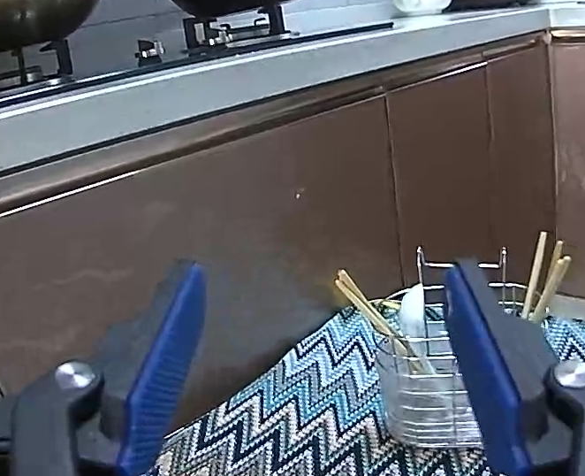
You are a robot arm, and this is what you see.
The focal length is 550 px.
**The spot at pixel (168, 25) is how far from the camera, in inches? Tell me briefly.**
The depth is 41.7 inches.

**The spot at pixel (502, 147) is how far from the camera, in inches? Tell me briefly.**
The depth is 37.4 inches.

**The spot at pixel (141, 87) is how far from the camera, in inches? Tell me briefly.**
The depth is 18.3 inches.

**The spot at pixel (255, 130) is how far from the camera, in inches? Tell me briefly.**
The depth is 22.3 inches.

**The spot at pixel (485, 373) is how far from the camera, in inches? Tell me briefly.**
The depth is 3.7 inches.

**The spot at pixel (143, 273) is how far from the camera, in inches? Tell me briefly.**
The depth is 20.1 inches.

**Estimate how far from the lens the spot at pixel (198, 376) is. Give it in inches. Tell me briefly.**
Its depth is about 22.8 inches.

